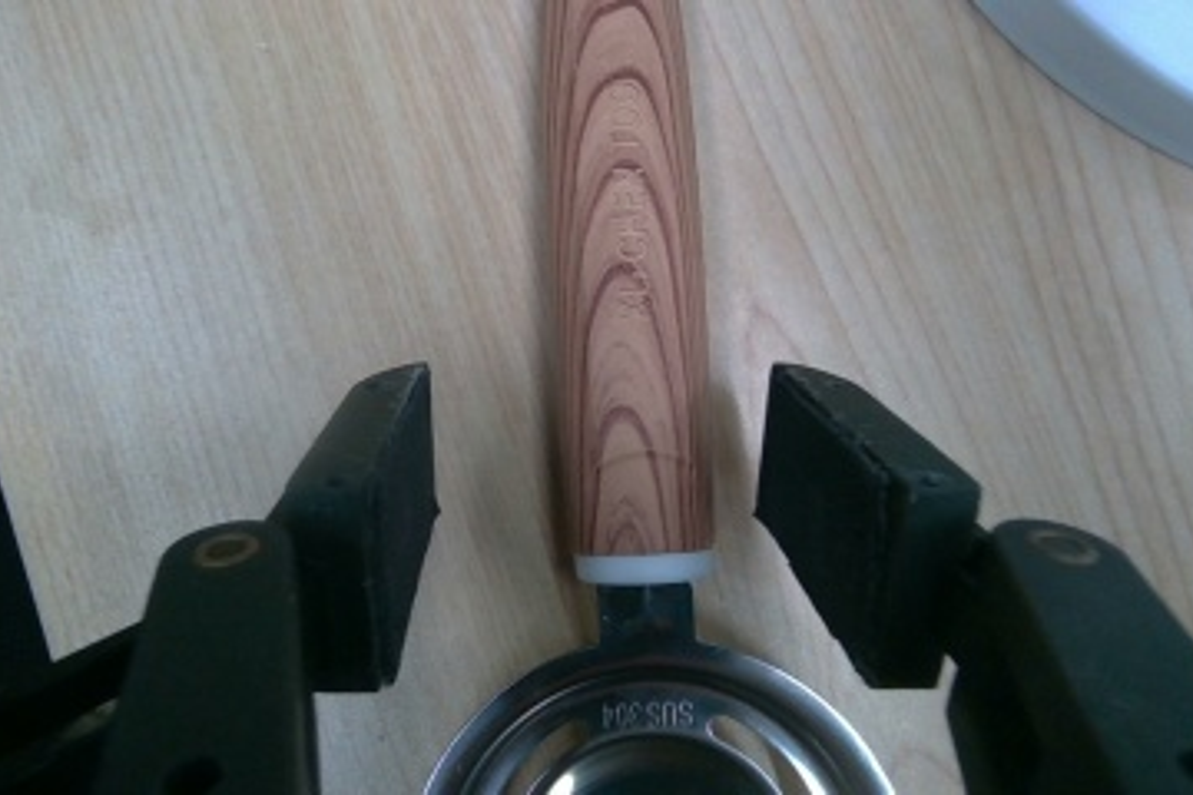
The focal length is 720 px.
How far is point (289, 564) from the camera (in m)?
0.064
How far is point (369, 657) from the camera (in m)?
0.072
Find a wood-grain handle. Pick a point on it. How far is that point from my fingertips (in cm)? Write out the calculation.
Where the fingertips would meet: at (615, 438), depth: about 11.2 cm
Wood-grain handle: at (621, 154), depth: about 10.3 cm
Ahead = object depth - fingertip depth = 10.3 - 11.2 = -0.9 cm
Right of the fingertips: about 0.0 cm
Down from the fingertips: about -4.1 cm
Straight-line distance = sqrt(ahead^2 + right^2 + down^2) = sqrt((-0.9)^2 + 0.0^2 + (-4.1)^2) = 4.2 cm
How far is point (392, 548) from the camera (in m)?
0.076
